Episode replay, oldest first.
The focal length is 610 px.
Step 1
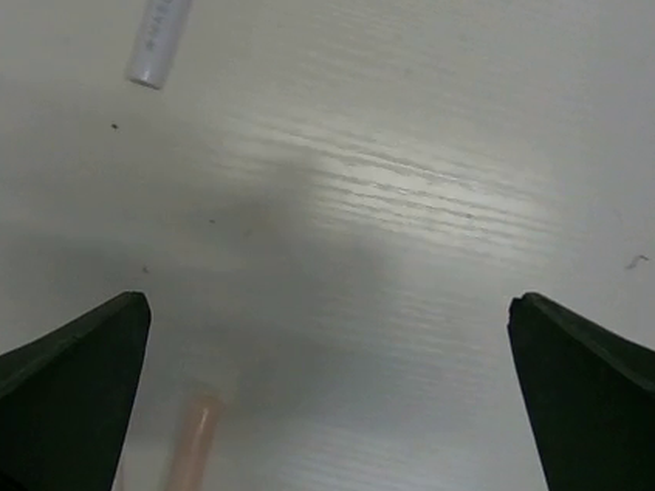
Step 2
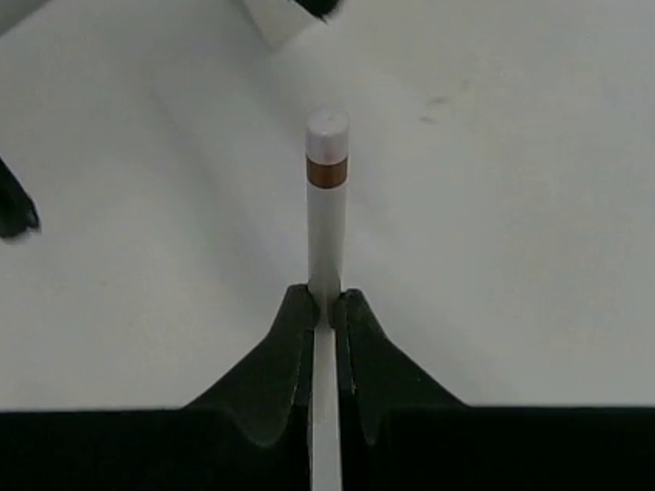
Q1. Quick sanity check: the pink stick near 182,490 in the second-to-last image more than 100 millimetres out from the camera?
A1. Yes.

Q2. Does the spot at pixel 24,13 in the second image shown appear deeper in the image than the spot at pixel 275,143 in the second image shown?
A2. Yes.

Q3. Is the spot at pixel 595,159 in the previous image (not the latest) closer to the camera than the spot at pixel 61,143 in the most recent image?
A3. Yes.

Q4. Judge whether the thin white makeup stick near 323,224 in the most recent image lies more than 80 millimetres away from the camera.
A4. Yes.

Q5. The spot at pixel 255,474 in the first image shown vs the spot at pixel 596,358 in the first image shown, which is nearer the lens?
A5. The spot at pixel 596,358 in the first image shown.

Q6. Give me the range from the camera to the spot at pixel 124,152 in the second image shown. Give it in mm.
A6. Approximately 487 millimetres.

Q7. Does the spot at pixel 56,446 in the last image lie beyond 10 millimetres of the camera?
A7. Yes.

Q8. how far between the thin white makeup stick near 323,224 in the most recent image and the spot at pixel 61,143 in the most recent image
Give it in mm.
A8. Approximately 457 millimetres.

